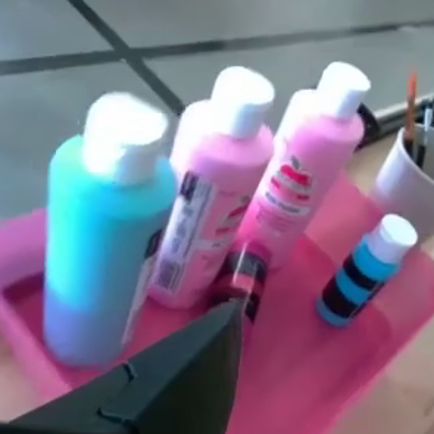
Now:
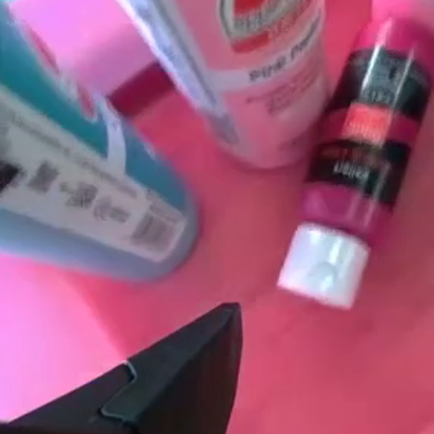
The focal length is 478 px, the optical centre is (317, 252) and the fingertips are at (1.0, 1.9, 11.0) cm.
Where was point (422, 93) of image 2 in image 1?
[264, 275]
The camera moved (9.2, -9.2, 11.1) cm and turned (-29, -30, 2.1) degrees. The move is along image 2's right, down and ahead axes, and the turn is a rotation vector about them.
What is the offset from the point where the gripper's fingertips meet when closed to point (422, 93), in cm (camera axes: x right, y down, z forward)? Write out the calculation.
Match in image 1: (264, 275)
Lens distortion: small
Without the rotation = (264, 275) rotated by (29, 30, -2.1) degrees = (538, -4)
Parallax in x = 538 − 422 = 116 px
Pixels from centre = 538 − 317 = 221 px
Depth = (focal length × move right − pixels from centre × move ahead) ÷ parallax = (478 × 9.2 − 221 × 11.1) ÷ 116 = (4397.6 − 2453.1) ÷ 116 = 1944.5 ÷ 116 = 16.8 cm
Right of the camera = (x − centre x) × depth ÷ focal length = (422 − 317) × 16.8 ÷ 478 = 3.7 cm
Down from the camera = (y − centre y) × depth ÷ focal length = (93 − 252) × 16.8 ÷ 478 = -5.6 cm
From the fingertips = (right, down, depth) − fingertips = (3.7, -5.6, 16.8) − (1.0, 1.9, 11.0) = (2.7, -7.5, 5.8) cm
If I closed now, would that point be between the fingertips? no
